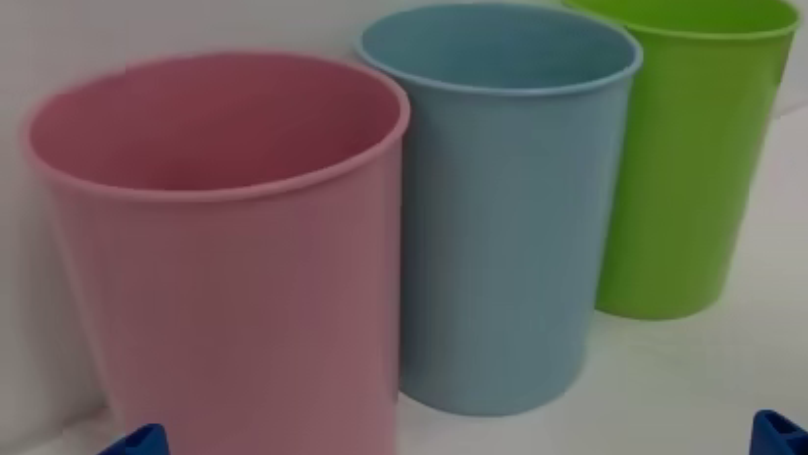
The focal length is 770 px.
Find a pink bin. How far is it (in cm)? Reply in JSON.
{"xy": [238, 316], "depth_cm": 31.4}
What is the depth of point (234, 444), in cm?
35.0
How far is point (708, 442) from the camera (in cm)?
48.1
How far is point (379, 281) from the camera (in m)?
0.362
